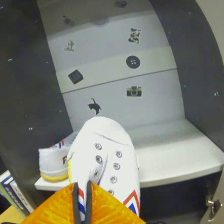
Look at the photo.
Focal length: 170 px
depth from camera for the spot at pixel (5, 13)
The z-distance from the camera to the spot at pixel (5, 13) is 26.2 cm.

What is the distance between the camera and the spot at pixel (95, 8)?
The estimated depth of the spot at pixel (95, 8) from the camera is 41.7 cm.

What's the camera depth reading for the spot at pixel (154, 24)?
The z-distance from the camera to the spot at pixel (154, 24) is 41.0 cm.

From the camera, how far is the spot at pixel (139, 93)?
Seen from the camera, the spot at pixel (139, 93) lies at a depth of 47.0 cm.

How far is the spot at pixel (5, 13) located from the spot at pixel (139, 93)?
A straight line from the spot at pixel (5, 13) to the spot at pixel (139, 93) would be 43.4 cm long.

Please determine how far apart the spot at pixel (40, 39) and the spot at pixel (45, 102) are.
The estimated distance from the spot at pixel (45, 102) to the spot at pixel (40, 39) is 22.9 cm.

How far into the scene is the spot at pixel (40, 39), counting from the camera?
The estimated depth of the spot at pixel (40, 39) from the camera is 41.7 cm.

